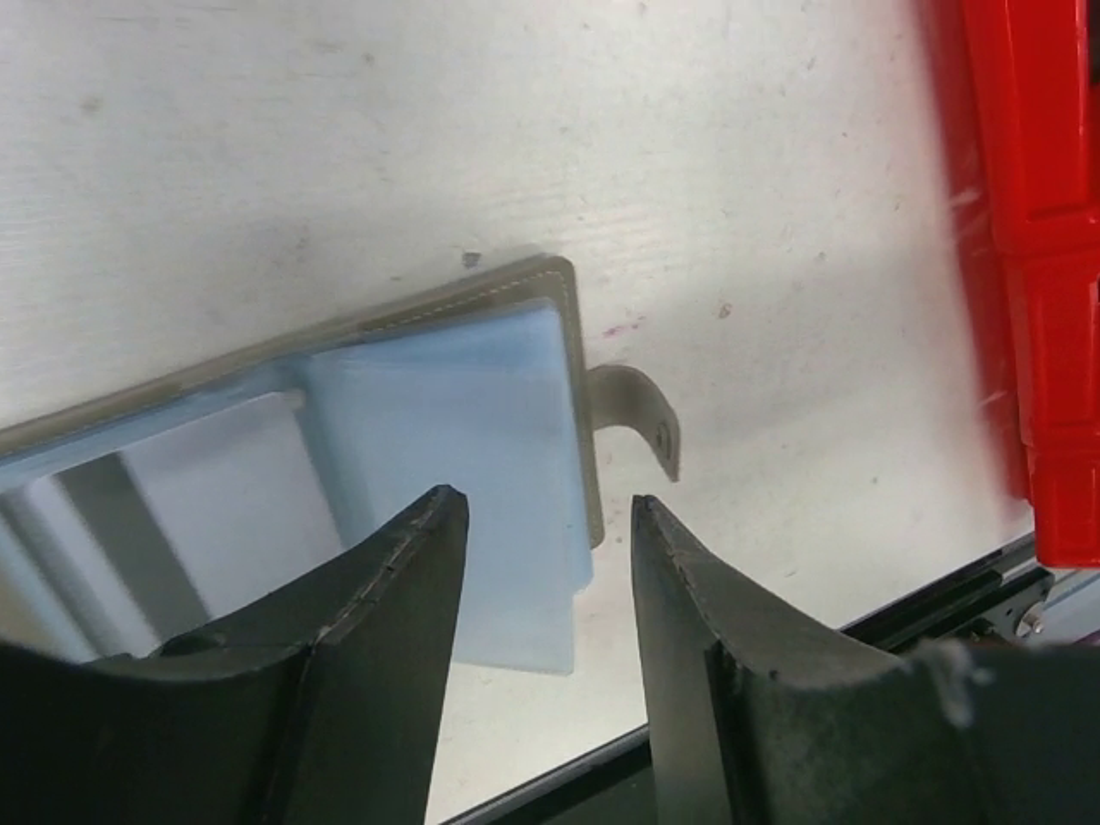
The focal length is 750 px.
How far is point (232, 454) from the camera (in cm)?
17.4
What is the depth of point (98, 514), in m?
0.165
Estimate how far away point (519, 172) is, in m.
0.189
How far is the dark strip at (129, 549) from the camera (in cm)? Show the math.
Physical size ≈ 1.3 cm
Edge pixels: (110, 562), (160, 531)
Size in the image = √((160 − 110)² + (562 − 531)²) = 59 px
Depth = focal length × physical size ÷ size in the image = 750 × 1.3 ÷ 59 = 16.5 cm
